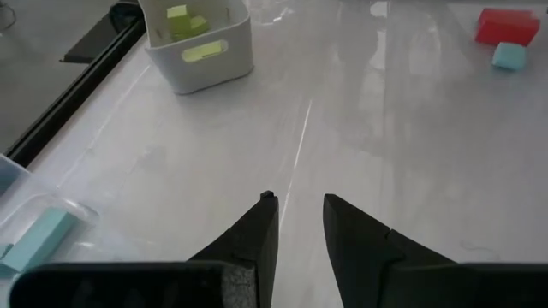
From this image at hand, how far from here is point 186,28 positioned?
449 millimetres

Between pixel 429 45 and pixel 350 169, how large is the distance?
243 millimetres

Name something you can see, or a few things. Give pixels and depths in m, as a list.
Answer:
- red block (507, 26): 0.361 m

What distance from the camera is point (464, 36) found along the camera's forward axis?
15.58 inches

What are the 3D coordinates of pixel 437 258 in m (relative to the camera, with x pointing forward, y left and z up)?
(0.061, -0.036, -0.022)

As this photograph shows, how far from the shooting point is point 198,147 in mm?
334

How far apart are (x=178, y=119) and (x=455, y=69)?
0.37 m

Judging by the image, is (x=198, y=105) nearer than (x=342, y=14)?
Yes

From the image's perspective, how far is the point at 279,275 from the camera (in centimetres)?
24.1

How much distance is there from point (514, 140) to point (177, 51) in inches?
15.39

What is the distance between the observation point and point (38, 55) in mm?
2272

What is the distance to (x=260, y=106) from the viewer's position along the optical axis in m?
0.36

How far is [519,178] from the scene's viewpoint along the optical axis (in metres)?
0.27

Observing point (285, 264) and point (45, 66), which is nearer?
point (285, 264)

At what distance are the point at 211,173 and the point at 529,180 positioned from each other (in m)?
0.32

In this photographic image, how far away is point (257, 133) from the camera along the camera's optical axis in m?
0.34

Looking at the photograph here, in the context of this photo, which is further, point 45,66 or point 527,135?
point 45,66

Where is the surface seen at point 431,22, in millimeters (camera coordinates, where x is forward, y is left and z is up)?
(422, -239, 207)
